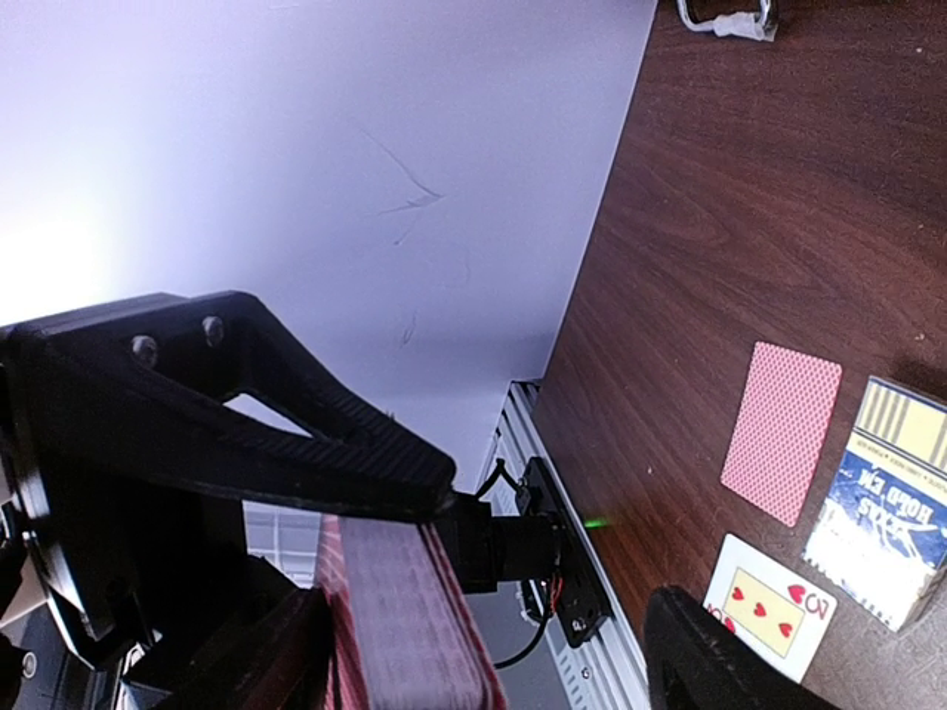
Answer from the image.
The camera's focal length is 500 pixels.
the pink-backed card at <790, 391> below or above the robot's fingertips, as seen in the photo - above
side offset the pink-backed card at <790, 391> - 16 cm to the right
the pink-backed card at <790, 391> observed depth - 23 cm
